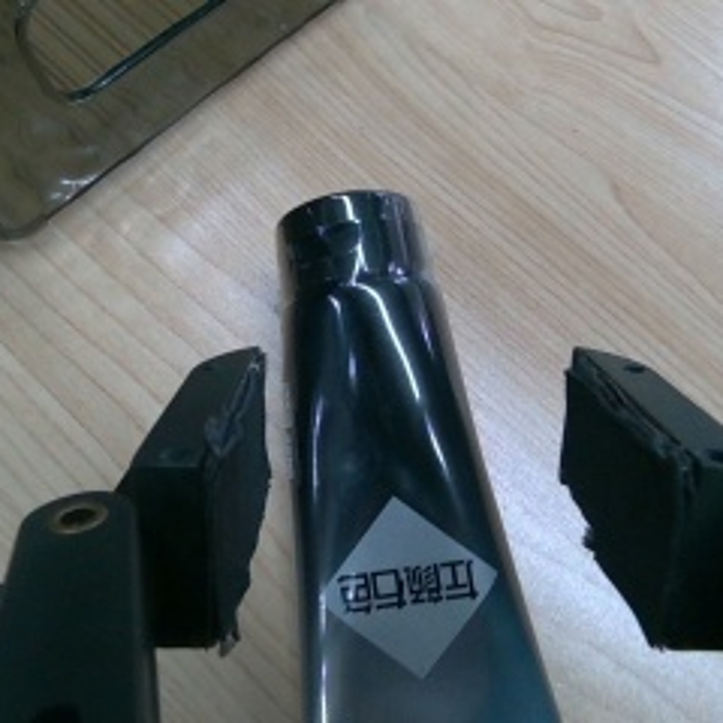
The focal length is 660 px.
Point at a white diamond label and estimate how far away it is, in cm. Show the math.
Location: (408, 588)
Edge pixels: (356, 550), (463, 628)
Size in pixels = sqrt((463 - 356)**2 + (628 - 550)**2) = 132 px
Real size ~ 2.8 cm
Depth = focal length * real size / size in pixels = 660 * 2.8 / 132 = 14.0 cm
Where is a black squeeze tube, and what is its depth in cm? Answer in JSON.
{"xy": [420, 652], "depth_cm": 14.2}
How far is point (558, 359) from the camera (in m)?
0.182
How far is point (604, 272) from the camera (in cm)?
19.0
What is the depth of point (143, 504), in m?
0.071
